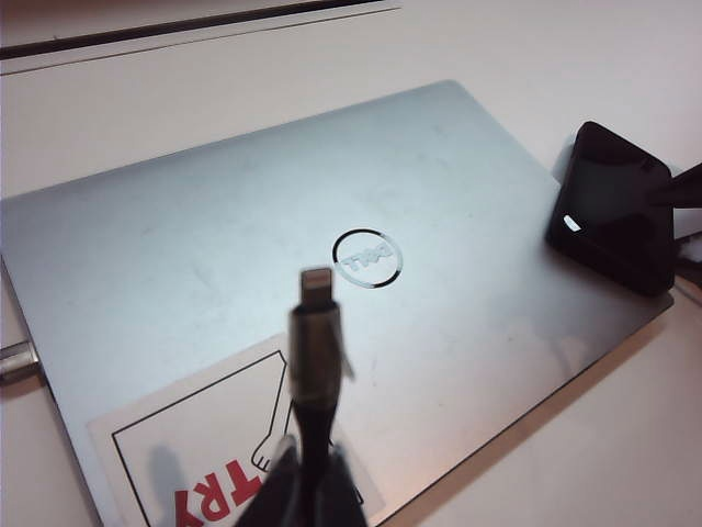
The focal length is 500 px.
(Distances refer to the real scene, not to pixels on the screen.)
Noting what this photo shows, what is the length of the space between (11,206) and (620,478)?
341mm

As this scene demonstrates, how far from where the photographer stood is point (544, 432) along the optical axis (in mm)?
264

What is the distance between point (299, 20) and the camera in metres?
0.436

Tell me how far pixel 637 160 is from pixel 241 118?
29.6 cm

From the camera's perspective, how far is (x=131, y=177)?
280mm

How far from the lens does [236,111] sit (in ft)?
1.169

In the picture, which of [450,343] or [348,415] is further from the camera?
[450,343]

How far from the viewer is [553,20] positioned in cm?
52.7

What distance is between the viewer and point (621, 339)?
0.936 ft

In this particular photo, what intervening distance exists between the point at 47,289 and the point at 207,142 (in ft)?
0.473

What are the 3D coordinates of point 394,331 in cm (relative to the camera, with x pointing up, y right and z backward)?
(-3.4, 1.8, -25.8)

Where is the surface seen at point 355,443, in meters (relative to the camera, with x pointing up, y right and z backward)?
(-0.079, -0.002, -0.222)

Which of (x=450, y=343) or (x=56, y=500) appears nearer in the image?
(x=56, y=500)

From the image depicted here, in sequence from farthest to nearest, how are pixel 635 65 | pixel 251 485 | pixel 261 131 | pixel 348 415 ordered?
pixel 635 65 → pixel 261 131 → pixel 348 415 → pixel 251 485

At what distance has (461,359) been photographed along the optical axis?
0.257 m

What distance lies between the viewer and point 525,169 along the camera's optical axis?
35.3 centimetres

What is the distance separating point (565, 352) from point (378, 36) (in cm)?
32.0
